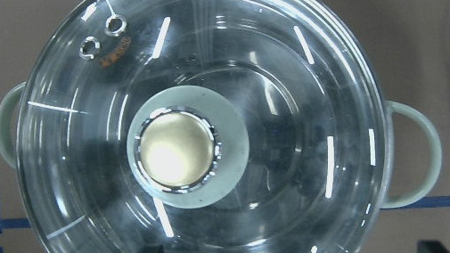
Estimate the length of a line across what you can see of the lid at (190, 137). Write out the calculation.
True size ≈ 24.0 cm
Opposite edges: (18, 133), (386, 143)
Apparent size = √((386 − 18)² + (143 − 133)²) = 368 px
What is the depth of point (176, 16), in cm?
30.3
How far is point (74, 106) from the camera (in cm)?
29.6
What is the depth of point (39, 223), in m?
0.273
